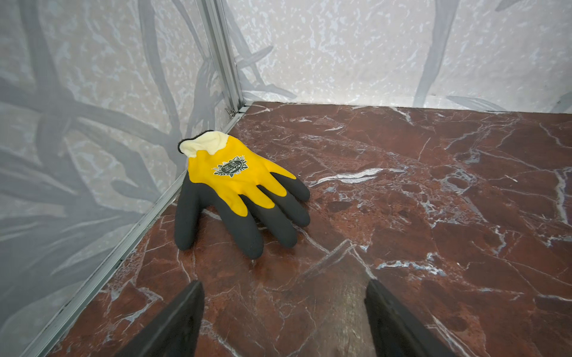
end effector tip to the yellow glove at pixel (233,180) distance: 15.8 centimeters
